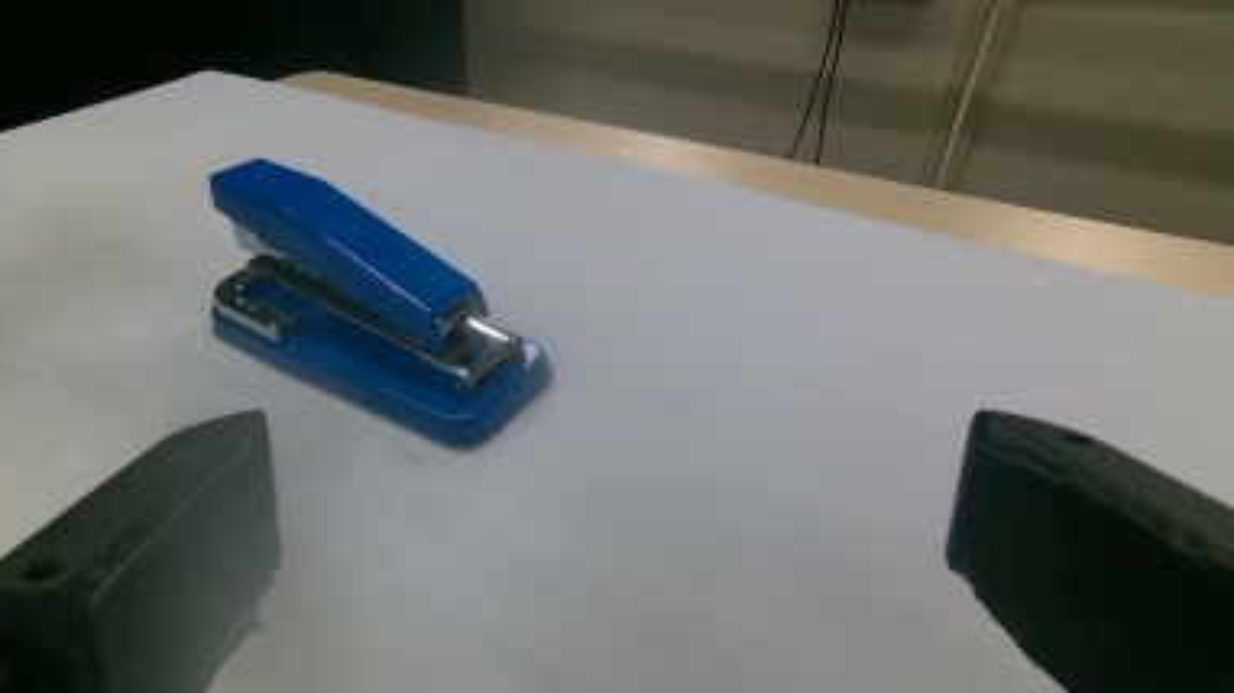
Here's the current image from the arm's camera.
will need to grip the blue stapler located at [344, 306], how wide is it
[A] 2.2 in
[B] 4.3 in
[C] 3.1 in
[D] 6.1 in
A

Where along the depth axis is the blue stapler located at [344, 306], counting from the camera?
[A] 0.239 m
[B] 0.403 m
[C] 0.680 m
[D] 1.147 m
A

